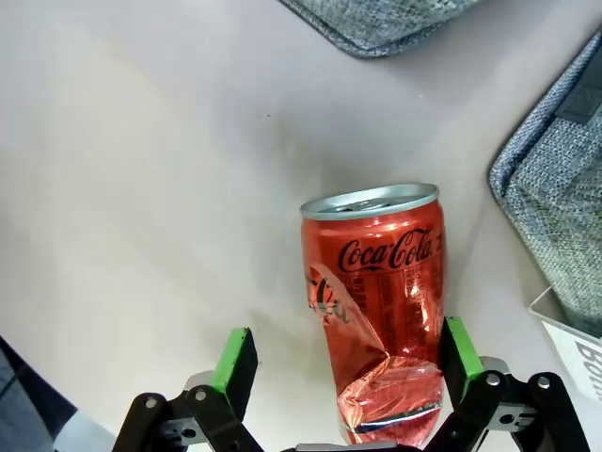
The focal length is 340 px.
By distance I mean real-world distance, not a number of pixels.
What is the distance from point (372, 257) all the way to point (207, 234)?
0.083 meters

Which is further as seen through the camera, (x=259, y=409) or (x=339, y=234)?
(x=259, y=409)

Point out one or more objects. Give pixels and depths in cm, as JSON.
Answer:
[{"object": "dented red can", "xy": [376, 293], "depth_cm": 10.7}]

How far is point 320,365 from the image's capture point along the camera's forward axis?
6.96 inches

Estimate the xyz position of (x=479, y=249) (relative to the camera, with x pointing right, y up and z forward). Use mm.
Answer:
(84, -3, 152)

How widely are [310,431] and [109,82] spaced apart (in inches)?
9.04

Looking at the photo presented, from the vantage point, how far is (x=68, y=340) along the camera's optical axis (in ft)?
0.589

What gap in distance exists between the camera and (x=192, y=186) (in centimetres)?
14.4

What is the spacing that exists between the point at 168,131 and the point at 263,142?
0.043 meters

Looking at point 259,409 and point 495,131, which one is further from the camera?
point 259,409

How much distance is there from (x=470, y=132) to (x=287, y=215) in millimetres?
90

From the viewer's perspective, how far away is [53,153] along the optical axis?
0.454ft

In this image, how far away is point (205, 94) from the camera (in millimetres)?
130

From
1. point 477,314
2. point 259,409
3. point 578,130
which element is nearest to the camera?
point 578,130

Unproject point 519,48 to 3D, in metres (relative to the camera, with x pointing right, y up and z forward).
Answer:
(0.099, 0.091, 0.118)

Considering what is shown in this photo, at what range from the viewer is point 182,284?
16.1 centimetres

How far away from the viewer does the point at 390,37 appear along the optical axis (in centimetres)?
10.8

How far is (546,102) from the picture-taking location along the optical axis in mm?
120
